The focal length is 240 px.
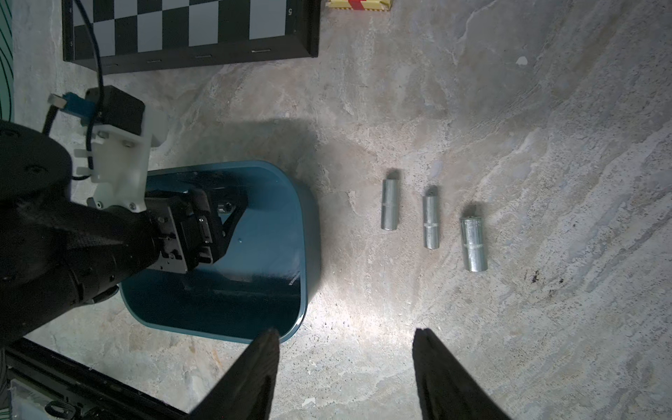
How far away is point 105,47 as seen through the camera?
0.282 meters

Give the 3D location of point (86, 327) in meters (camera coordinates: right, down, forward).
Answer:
(-0.426, 0.188, 0.394)

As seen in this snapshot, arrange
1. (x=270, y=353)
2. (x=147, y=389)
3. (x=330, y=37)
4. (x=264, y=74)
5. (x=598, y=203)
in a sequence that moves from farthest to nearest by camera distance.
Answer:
(x=147, y=389) → (x=264, y=74) → (x=330, y=37) → (x=598, y=203) → (x=270, y=353)

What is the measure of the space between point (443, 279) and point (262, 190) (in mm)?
219

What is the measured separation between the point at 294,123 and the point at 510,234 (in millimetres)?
242

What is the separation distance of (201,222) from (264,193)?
0.255ft

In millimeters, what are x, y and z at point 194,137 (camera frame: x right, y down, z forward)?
(-190, -85, 305)

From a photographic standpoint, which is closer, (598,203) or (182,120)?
(598,203)

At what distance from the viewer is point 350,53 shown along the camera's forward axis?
0.246m

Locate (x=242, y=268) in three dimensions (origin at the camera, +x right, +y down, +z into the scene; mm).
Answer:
(-124, 72, 298)

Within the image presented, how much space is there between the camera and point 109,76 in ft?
1.106

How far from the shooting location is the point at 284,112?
27.1 cm

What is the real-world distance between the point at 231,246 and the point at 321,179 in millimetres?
145

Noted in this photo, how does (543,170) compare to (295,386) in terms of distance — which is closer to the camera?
(543,170)

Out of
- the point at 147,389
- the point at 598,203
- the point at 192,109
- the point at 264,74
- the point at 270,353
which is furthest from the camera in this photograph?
the point at 147,389

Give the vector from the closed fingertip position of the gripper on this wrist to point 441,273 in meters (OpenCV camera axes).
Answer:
(0.099, 0.011, 0.140)

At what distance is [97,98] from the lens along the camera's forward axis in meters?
0.190

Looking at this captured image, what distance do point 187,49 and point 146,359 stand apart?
41.4 centimetres

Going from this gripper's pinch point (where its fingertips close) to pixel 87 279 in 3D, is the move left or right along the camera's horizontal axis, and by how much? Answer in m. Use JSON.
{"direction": "left", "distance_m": 0.173}

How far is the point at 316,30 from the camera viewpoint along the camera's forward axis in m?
0.251

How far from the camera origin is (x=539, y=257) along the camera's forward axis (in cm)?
21.0

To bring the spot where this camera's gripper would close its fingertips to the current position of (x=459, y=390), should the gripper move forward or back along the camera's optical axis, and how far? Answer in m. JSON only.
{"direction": "back", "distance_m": 0.029}

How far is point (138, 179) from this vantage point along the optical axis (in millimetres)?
202

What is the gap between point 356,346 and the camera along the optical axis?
0.868 feet

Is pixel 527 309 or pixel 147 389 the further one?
pixel 147 389

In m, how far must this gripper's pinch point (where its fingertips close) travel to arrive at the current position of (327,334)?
0.199

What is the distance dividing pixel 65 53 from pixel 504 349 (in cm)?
59.6
